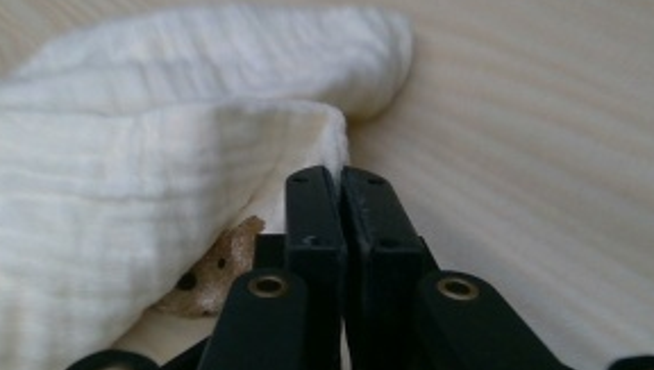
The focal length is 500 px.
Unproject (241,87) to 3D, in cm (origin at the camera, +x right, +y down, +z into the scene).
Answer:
(-2.7, -3.1, 15.4)

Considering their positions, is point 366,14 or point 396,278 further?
point 366,14

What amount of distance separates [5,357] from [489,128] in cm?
14.4

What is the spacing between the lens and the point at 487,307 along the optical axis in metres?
0.067

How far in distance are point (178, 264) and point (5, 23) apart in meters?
0.148

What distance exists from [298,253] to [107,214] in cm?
7.4

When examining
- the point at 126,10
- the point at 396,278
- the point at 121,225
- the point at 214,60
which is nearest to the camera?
the point at 396,278

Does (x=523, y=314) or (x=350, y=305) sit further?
(x=523, y=314)

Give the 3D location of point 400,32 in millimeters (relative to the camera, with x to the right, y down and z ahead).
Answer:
(25, -52, 170)

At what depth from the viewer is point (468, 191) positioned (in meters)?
0.146

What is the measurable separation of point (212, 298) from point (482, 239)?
74 millimetres

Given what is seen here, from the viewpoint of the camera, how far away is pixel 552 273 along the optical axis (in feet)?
0.437

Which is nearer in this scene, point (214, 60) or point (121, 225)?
point (121, 225)

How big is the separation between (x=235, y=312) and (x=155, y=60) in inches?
4.92

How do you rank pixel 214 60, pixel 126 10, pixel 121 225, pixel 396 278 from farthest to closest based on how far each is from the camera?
pixel 126 10, pixel 214 60, pixel 121 225, pixel 396 278

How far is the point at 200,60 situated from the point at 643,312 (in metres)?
0.144

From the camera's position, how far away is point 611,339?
0.125 m

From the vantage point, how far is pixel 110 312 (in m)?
0.117

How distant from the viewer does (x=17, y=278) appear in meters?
0.119

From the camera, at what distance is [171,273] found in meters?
0.123

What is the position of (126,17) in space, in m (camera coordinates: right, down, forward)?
(-0.080, -0.067, 0.189)

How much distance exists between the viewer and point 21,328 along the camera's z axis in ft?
0.367

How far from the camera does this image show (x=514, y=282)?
13.3 centimetres
